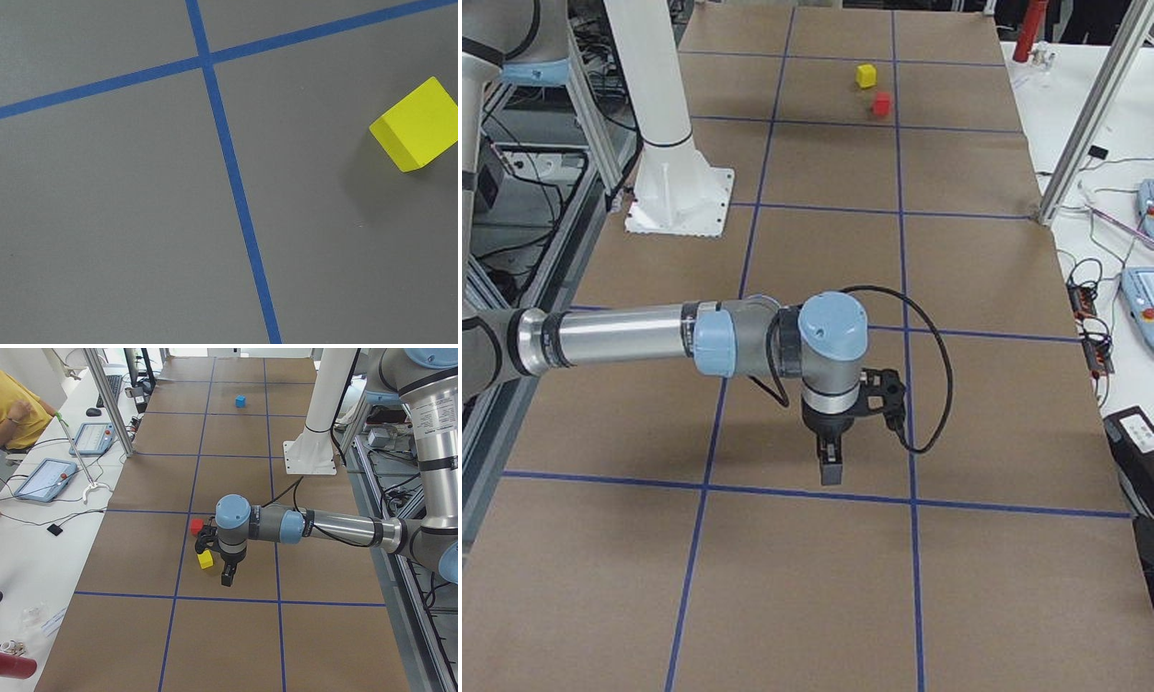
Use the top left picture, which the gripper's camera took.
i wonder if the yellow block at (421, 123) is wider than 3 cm Yes
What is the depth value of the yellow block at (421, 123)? Approximately 31.9 cm
